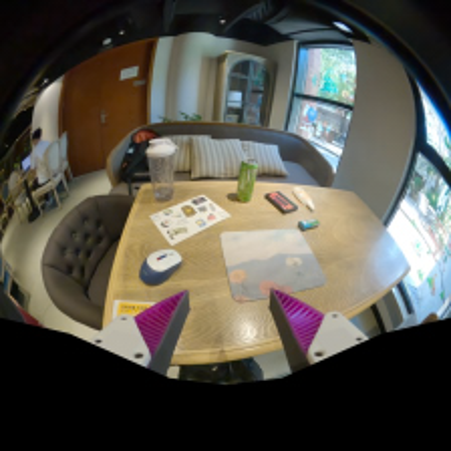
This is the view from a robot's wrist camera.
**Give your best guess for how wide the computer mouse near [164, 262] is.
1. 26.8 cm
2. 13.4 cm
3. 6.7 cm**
3

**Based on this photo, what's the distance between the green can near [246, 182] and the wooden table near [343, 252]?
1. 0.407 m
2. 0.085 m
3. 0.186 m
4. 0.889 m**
1

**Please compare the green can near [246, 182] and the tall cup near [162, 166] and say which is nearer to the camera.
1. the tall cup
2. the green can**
1

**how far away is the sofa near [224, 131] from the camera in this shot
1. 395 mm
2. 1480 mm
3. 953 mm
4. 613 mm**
2

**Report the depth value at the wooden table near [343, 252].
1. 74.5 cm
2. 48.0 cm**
2

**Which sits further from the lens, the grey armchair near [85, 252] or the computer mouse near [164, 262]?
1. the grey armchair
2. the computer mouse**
1

